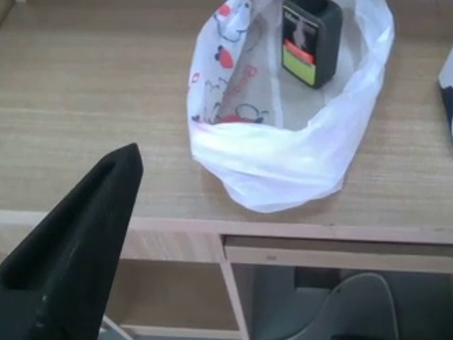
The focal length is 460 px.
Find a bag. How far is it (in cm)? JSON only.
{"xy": [277, 130], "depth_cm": 38.4}
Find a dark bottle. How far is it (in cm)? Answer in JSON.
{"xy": [309, 14], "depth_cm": 47.0}
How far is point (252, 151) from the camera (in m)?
0.397
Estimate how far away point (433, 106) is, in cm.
53.2
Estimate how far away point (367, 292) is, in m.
1.132
